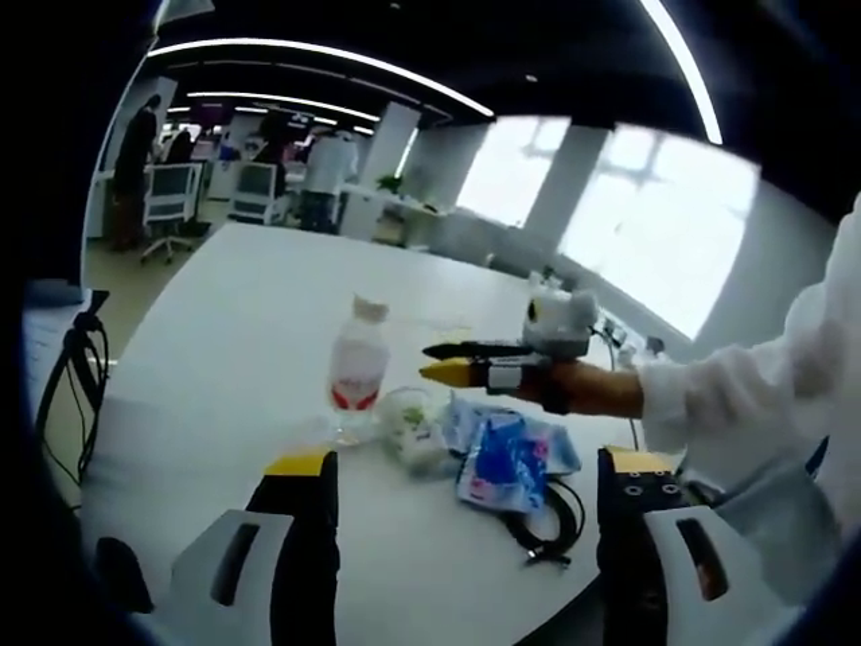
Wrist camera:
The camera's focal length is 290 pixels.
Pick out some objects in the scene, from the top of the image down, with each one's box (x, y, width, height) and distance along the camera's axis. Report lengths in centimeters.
white office chair: [229, 163, 59, 63]; 185.6 cm
green potted plant: [377, 174, 25, 21]; 331.0 cm
clear plastic bottle: [328, 296, 62, 148]; 24.0 cm
blue plastic packet: [440, 392, 141, 83]; 39.0 cm
blue plastic packet: [456, 412, 92, 101]; 31.1 cm
black coiled cable: [500, 478, 87, 90]; 23.3 cm

